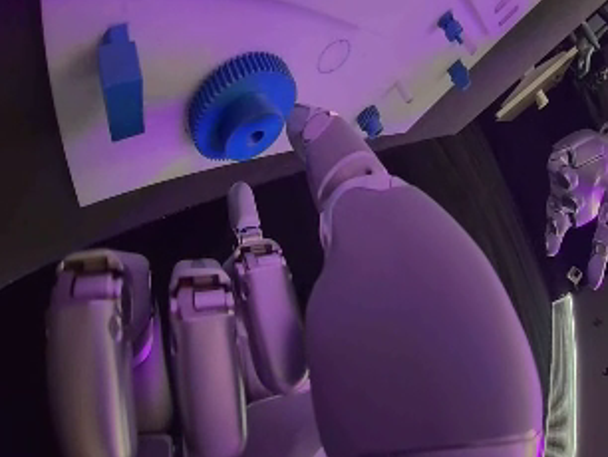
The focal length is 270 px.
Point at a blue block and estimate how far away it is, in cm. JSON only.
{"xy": [120, 82], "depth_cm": 5.9}
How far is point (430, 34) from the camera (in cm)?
17.7
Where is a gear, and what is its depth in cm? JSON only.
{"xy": [241, 106], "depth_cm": 11.6}
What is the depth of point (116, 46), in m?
0.062
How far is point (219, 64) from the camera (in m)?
0.106
